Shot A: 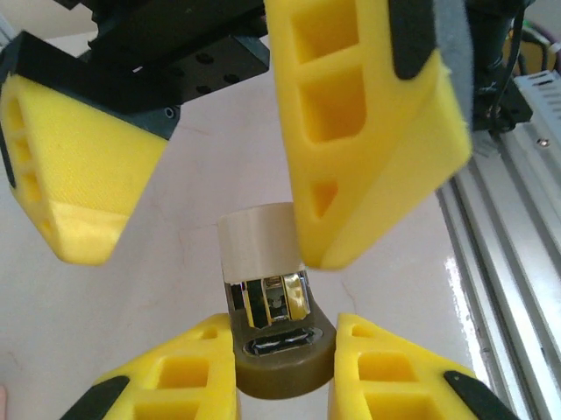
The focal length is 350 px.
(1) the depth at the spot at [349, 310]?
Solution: about 24.5 cm
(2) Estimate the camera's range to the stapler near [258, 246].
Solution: about 7.4 cm
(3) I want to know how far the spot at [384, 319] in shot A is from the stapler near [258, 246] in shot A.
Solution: about 19.3 cm
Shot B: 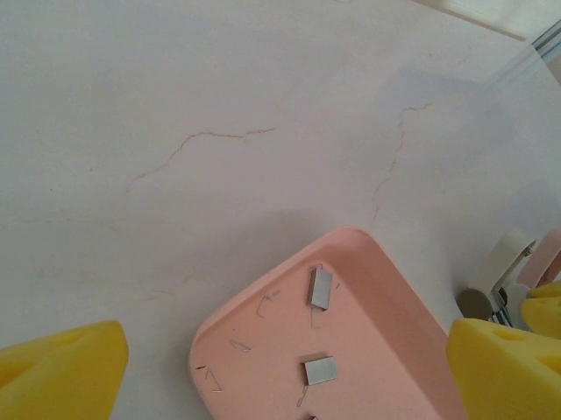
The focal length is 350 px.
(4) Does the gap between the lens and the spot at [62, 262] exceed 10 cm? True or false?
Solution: true
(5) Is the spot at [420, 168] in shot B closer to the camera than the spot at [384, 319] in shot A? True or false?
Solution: false
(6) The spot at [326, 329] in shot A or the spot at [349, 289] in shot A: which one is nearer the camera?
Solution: the spot at [326, 329] in shot A
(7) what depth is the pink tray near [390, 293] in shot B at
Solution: about 21.7 cm
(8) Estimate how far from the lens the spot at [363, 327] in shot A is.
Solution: about 8.0 cm
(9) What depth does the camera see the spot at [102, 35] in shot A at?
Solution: about 12.0 cm
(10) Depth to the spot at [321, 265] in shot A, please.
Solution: about 6.1 cm
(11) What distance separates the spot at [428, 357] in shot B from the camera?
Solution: about 21.5 cm
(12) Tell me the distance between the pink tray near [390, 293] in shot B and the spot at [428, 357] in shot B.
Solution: about 4.7 cm
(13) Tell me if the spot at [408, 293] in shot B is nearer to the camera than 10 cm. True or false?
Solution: false
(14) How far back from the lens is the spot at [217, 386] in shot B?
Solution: about 17.8 cm
